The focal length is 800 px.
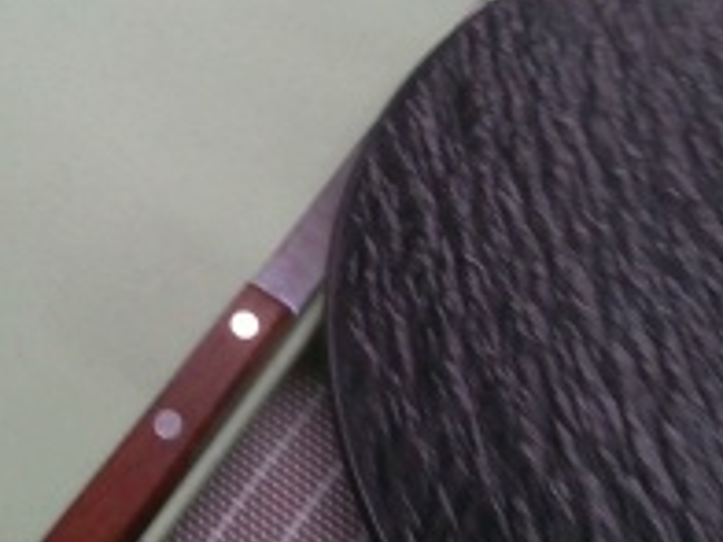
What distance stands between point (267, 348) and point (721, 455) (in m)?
0.093

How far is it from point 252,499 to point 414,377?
0.045 metres

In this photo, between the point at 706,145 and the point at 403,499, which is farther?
the point at 706,145

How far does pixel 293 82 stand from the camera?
0.717 feet

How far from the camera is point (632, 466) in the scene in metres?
0.159

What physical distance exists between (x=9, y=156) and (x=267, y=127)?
2.80 inches

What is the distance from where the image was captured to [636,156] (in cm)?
18.9

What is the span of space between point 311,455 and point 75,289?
7.2 centimetres

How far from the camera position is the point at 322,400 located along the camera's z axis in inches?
7.11

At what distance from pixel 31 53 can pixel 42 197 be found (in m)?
0.051

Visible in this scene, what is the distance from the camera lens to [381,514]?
0.484 ft

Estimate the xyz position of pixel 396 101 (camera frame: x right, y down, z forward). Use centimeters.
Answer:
(0.8, -3.9, 18.8)

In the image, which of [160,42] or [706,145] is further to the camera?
[160,42]

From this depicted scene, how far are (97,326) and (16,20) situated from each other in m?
0.106

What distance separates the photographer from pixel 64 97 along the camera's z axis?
8.56 inches

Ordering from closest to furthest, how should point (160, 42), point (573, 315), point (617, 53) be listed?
point (573, 315)
point (617, 53)
point (160, 42)

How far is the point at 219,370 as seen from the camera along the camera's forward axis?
6.93 inches

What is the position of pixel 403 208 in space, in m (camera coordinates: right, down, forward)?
(0.009, -0.014, 0.178)

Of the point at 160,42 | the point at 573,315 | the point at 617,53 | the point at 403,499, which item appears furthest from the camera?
the point at 160,42

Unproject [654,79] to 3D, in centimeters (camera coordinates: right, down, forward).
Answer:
(6.8, -4.5, 19.6)

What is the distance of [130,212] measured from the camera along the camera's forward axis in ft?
0.661

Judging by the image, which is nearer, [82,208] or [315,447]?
[315,447]

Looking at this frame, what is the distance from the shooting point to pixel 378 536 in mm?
146
